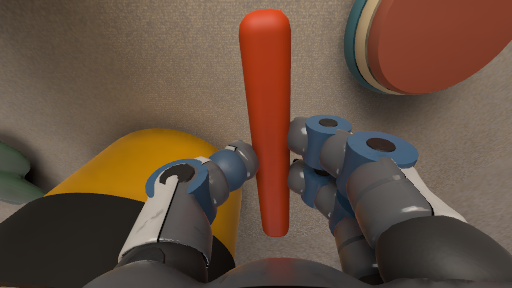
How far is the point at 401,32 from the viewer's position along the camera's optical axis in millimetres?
166

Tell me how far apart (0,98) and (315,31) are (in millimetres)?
460

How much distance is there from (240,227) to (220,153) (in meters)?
0.383

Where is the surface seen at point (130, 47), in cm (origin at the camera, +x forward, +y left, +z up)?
(22.8, 15.8, 12.2)

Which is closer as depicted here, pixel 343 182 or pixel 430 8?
pixel 343 182

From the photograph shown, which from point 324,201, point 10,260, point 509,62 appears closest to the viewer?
point 324,201

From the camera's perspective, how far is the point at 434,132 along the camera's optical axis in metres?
0.278

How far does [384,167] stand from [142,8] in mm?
278

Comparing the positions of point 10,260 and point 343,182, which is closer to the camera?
point 343,182

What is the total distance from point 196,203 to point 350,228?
0.210 feet

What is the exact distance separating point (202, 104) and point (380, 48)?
221 mm

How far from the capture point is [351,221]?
7.7 centimetres

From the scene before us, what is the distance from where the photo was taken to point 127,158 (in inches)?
8.63

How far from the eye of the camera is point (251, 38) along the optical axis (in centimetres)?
7.0

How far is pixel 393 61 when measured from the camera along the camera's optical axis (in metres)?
0.179

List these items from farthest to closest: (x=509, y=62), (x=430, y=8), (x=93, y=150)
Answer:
1. (x=93, y=150)
2. (x=509, y=62)
3. (x=430, y=8)

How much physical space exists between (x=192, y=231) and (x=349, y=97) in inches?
10.36

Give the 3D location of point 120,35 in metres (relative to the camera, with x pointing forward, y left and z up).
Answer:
(0.221, 0.166, 0.133)

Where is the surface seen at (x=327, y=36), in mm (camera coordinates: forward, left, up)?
(215, -85, 128)

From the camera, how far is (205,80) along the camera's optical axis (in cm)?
24.7

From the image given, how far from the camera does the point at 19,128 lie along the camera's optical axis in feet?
0.977

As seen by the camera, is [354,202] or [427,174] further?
[427,174]

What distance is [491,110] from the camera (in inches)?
10.13
